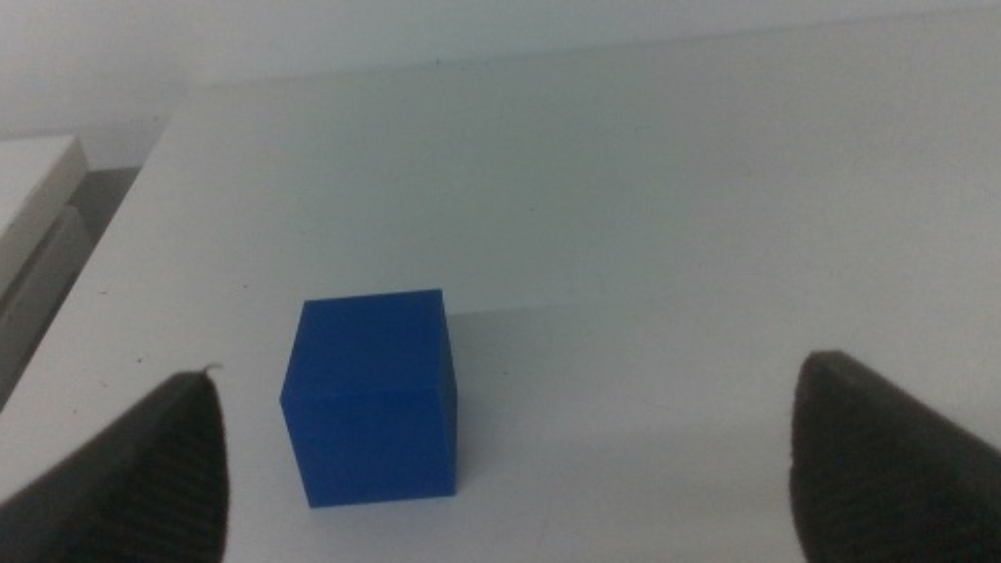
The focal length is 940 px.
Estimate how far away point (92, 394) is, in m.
0.38
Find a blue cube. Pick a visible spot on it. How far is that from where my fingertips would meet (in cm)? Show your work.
Where the fingertips would meet: pixel (508, 435), depth ~ 11.9 cm
Blue cube: pixel (369, 375), depth ~ 29.2 cm
Ahead = object depth - fingertip depth = 29.2 - 11.9 = 17.3 cm
Right of the fingertips ~ -3.8 cm
Down from the fingertips ~ 2.6 cm
Straight-line distance = sqrt(ahead**2 + right**2 + down**2) = sqrt(17.3**2 + (-3.8)**2 + 2.6**2) = 17.9 cm
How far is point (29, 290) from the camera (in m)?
0.49
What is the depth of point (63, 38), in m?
0.61
